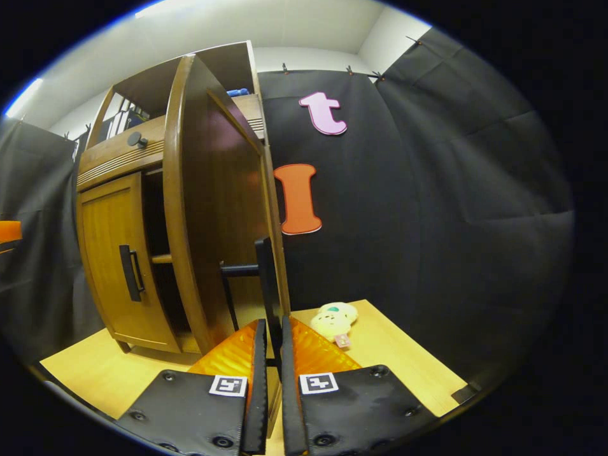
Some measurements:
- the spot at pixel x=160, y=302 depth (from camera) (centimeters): 37
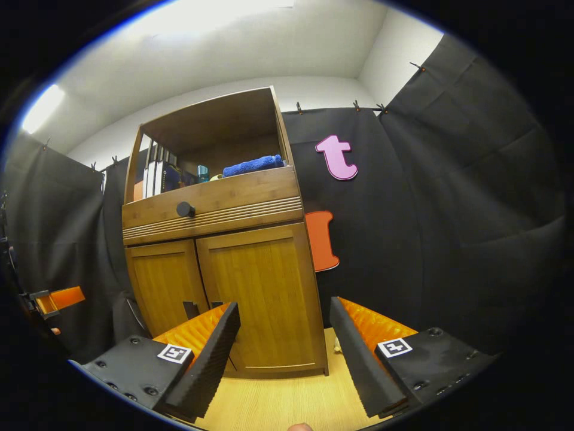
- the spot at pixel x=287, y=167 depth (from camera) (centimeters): 46
